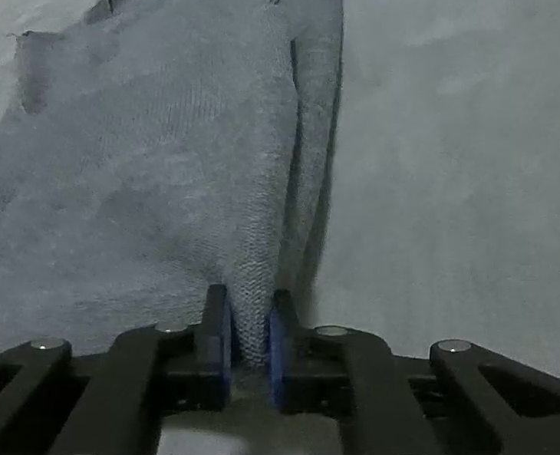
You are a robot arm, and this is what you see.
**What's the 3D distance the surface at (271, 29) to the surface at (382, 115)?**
Estimated: 9.6 cm.

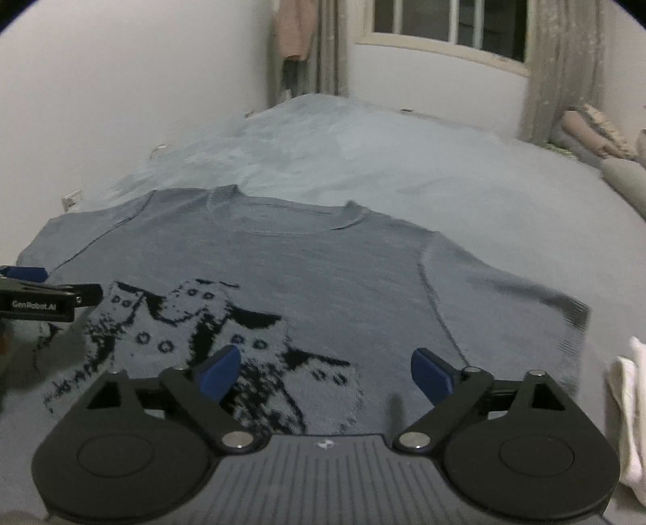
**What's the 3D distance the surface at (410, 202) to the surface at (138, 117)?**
Estimated: 125.2 cm.

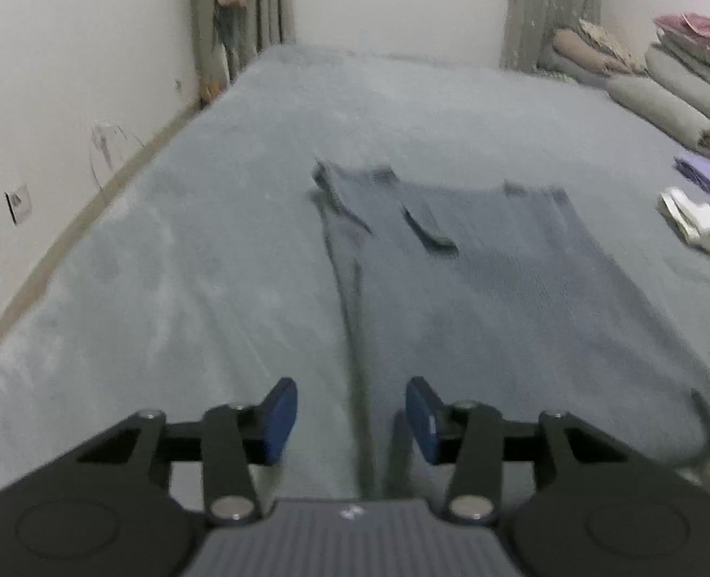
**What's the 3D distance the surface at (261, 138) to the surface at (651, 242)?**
Estimated: 53.7 cm.

